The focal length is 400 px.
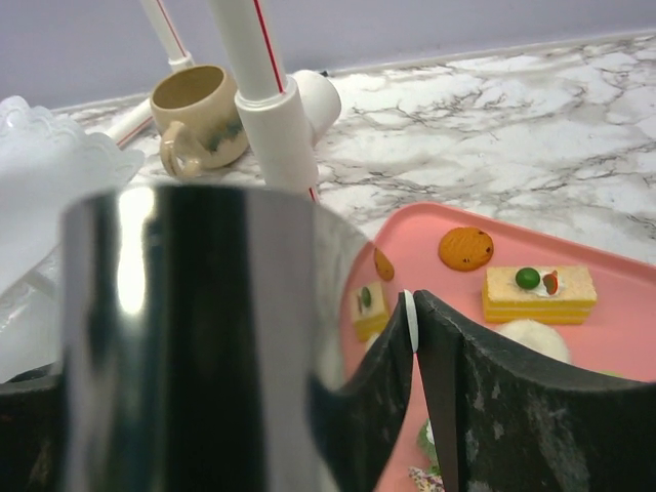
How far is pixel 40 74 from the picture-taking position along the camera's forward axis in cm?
62.4

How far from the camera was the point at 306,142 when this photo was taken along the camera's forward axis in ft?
0.74

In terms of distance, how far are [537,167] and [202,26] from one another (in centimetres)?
45.8

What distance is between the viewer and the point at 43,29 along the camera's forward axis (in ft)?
1.85

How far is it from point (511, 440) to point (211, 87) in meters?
0.46

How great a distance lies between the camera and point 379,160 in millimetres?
419

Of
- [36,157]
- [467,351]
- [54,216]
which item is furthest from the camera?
[36,157]

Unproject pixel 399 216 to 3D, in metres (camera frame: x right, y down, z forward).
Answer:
(0.060, -0.029, 0.356)

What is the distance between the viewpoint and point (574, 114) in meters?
0.40

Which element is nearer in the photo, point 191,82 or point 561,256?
point 561,256

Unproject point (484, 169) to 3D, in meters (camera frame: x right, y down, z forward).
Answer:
(0.146, -0.076, 0.382)

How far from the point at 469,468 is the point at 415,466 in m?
0.18

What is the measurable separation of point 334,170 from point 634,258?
27.2cm

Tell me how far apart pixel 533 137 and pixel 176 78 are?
38.1cm

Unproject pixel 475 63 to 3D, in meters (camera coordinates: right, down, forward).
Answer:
(0.179, -0.231, 0.494)

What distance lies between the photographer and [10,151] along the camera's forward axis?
0.939 ft

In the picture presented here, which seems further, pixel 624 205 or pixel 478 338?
pixel 624 205

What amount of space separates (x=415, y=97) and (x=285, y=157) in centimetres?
31.0

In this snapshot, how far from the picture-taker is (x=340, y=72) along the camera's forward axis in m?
0.55

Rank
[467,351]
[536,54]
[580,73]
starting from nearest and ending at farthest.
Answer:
[467,351]
[580,73]
[536,54]

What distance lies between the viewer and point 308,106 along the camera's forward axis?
0.721 ft

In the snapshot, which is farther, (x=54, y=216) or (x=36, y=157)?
(x=36, y=157)

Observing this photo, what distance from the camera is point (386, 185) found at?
39.5 centimetres
